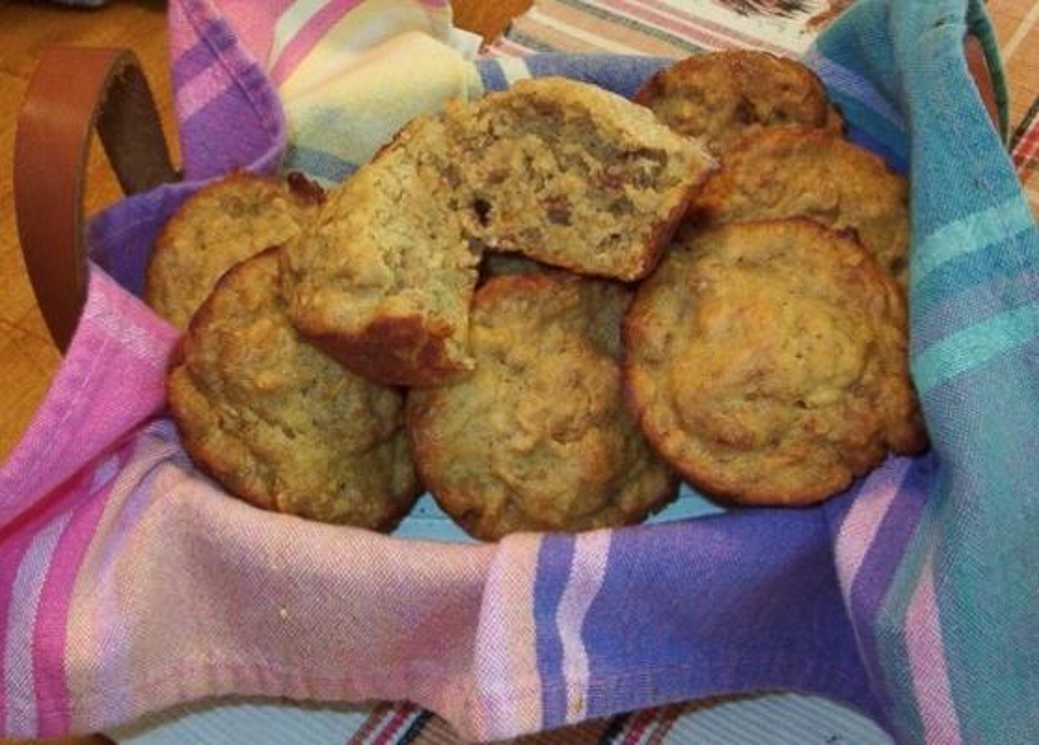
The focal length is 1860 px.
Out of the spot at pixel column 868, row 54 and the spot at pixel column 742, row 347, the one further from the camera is the spot at pixel column 868, row 54.
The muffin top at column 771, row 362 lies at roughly 44.4 cm from the camera.
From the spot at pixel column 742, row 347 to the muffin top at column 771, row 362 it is 0.8 cm.
